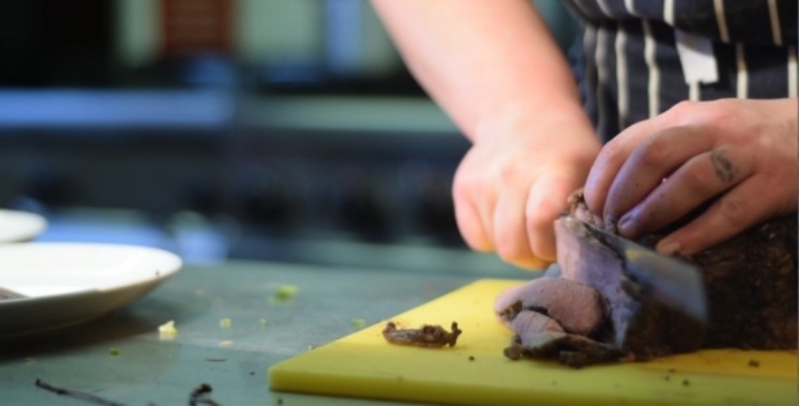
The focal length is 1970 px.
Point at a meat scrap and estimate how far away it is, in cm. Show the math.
Location: (421, 336)
Opposite edges: (383, 334), (459, 334)
Span in pixels = 459 - 383 = 76 px
Actual span: about 6.6 cm
Distance = focal length * actual span / span in pixels = 1970 * 6.6 / 76 = 171.1 cm
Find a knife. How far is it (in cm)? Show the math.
Location: (658, 275)
Opposite edges: (584, 223), (707, 309)
Span in pixels = sqrt((707 - 584)^2 + (309 - 223)^2) = 150 px
Actual span: about 11.5 cm
Distance = focal length * actual span / span in pixels = 1970 * 11.5 / 150 = 151.0 cm
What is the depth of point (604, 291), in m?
1.698
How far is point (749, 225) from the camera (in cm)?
167.7
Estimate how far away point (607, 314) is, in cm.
168.5
